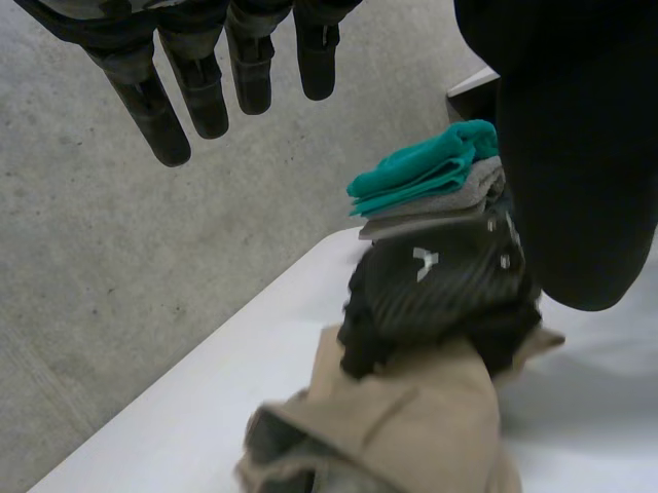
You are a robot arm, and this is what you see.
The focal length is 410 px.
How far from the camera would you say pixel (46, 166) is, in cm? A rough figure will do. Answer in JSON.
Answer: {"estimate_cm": 59}
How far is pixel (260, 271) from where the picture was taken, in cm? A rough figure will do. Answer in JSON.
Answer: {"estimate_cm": 86}
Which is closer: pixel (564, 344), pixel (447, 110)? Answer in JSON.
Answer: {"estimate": "pixel (564, 344)"}
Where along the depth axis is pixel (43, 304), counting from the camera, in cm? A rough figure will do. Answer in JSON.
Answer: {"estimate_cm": 57}
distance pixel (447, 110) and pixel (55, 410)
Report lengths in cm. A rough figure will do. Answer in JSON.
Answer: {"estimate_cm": 160}
